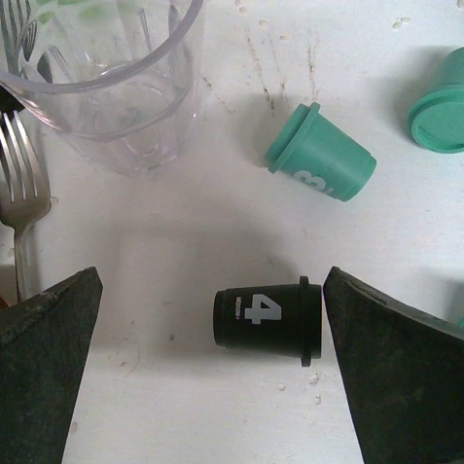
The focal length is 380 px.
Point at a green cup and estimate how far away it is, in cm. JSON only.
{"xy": [310, 150], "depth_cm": 16.6}
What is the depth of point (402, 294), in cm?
17.2
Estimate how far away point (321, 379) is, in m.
0.166
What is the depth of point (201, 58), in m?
0.210
